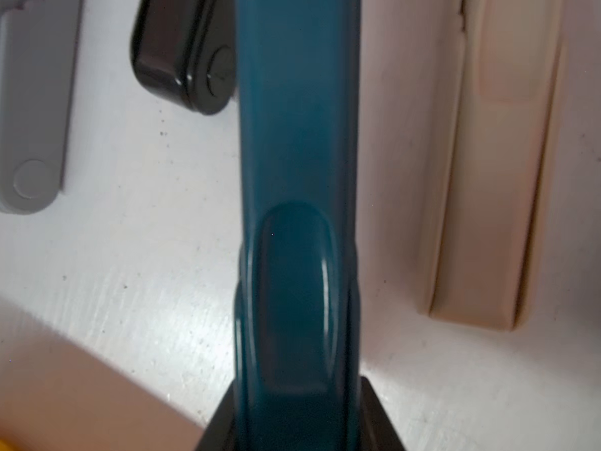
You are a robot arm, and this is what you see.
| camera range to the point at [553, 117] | 3.1 inches |
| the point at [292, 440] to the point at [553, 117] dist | 3.7 inches |
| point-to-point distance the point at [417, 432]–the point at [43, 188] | 7.3 inches |
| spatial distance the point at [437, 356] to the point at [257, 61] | 4.5 inches |
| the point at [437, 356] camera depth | 5.0 inches |
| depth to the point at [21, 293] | 7.1 inches |
